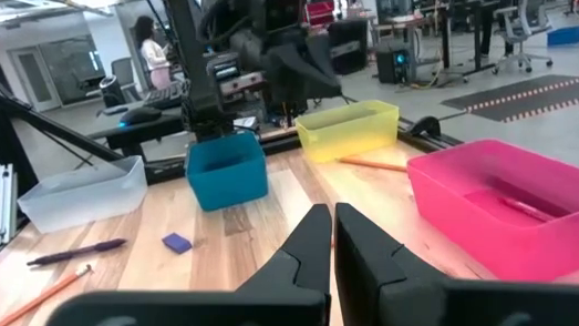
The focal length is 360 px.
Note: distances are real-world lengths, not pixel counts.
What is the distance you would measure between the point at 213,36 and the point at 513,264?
1.367 ft

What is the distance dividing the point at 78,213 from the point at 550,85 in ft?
13.898

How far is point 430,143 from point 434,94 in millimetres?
3690

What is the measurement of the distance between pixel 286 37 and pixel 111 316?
375 millimetres

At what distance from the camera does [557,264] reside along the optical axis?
30.0 cm

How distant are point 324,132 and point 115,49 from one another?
4.017 m

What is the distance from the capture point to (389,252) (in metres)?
0.073

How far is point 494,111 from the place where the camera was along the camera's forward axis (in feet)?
10.388

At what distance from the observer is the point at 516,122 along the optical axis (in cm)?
288.1

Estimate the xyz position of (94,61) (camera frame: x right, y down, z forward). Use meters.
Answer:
(-2.144, -1.115, 3.983)

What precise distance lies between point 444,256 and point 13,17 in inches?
183.59

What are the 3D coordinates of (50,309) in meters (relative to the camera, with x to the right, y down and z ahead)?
(-0.272, 0.167, 0.410)

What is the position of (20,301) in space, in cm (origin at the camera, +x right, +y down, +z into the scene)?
(-32.6, 16.7, 43.8)

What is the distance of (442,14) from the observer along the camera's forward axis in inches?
156.13

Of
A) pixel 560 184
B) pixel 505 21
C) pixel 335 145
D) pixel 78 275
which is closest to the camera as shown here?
pixel 560 184

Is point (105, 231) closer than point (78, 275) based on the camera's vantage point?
No

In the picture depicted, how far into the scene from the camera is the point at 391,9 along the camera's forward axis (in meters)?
4.409

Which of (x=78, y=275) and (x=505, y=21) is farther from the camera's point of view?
(x=505, y=21)

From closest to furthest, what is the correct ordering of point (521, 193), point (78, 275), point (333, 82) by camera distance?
1. point (333, 82)
2. point (521, 193)
3. point (78, 275)

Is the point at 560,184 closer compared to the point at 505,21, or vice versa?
the point at 560,184

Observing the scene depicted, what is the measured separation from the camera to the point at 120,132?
1040 millimetres

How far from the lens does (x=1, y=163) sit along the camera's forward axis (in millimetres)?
668

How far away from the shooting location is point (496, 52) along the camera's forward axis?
15.607ft
